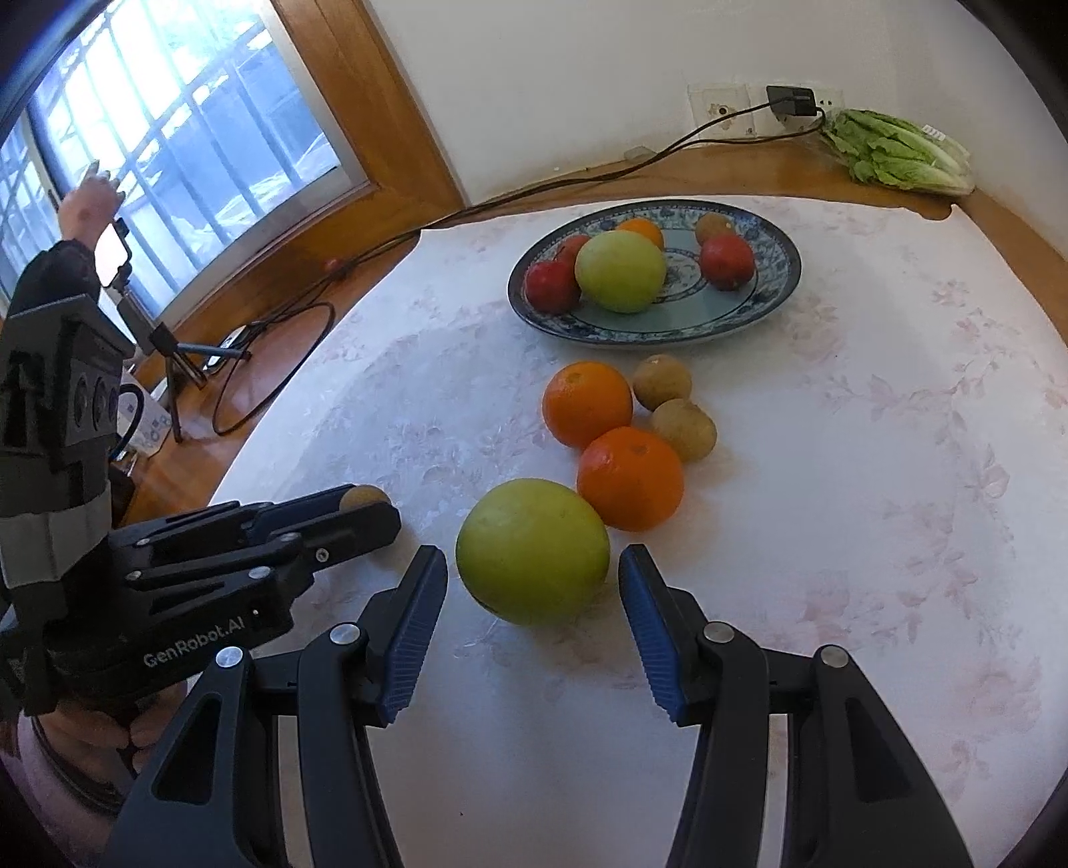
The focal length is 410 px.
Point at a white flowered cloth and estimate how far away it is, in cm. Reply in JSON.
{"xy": [876, 501], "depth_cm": 11.2}
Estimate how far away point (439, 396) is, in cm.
22.5
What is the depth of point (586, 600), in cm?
11.0
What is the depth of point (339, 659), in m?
0.07
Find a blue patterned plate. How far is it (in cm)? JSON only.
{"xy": [691, 312], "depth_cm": 19.5}
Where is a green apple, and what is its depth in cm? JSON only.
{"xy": [532, 543], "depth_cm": 10.4}
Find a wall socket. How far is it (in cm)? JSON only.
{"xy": [754, 127], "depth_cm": 37.5}
